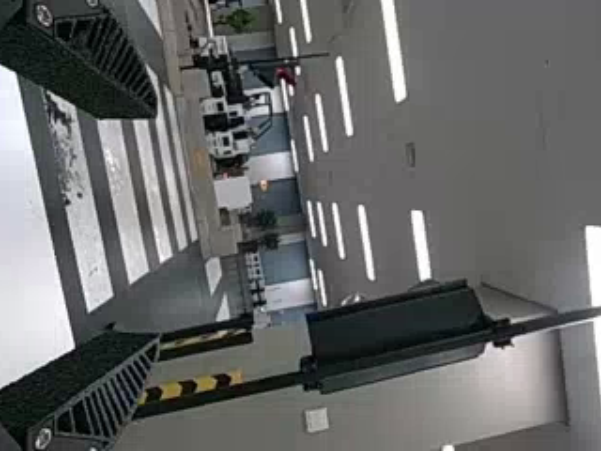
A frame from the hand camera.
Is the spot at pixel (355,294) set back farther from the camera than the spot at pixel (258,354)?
Yes
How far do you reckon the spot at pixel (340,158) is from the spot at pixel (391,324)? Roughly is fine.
6.2m
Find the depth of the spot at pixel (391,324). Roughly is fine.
1.7m
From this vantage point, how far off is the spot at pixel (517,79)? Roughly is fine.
2.4m
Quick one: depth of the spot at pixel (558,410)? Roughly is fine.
2.4m
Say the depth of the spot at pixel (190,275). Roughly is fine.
5.4m
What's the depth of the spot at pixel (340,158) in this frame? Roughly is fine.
7.6m
